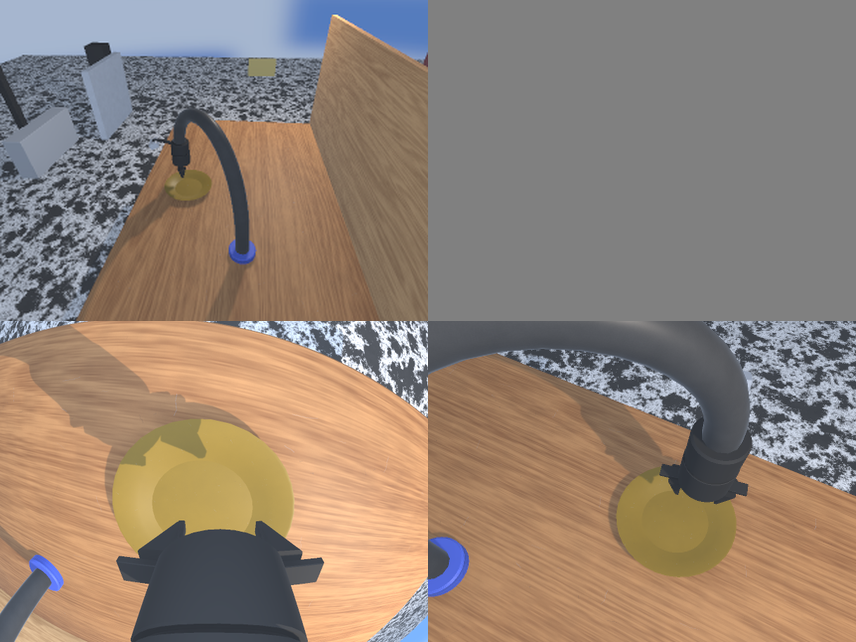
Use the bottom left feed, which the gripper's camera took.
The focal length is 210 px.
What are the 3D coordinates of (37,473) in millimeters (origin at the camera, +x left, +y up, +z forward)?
(271, 12, 231)

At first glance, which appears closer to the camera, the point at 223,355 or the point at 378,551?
the point at 223,355

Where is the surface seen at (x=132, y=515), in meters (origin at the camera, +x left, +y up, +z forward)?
(0.096, -0.041, 0.230)

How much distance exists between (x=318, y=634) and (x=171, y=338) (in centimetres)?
62.4

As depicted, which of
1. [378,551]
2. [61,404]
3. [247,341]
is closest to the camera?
[247,341]

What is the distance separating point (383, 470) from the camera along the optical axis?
21.0 centimetres

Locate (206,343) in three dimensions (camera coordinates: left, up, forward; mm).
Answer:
(8, 138, 172)

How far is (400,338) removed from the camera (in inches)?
22.19

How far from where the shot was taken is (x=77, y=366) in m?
0.18

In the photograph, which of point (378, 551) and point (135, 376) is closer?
point (135, 376)

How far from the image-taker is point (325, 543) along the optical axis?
25.2 centimetres

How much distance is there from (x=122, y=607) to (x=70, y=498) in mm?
245

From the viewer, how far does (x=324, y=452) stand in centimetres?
20.7

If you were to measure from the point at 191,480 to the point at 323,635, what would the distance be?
1.671 feet

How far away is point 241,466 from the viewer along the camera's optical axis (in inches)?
8.22

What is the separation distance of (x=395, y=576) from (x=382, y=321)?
1151 mm

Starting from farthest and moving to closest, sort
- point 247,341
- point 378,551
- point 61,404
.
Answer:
point 378,551
point 61,404
point 247,341

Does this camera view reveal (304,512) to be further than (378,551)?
No

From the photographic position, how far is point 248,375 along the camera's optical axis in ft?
0.60

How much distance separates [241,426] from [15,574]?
0.70 metres

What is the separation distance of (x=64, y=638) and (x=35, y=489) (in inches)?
23.37

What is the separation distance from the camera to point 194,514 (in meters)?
0.24

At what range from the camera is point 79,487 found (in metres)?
0.23
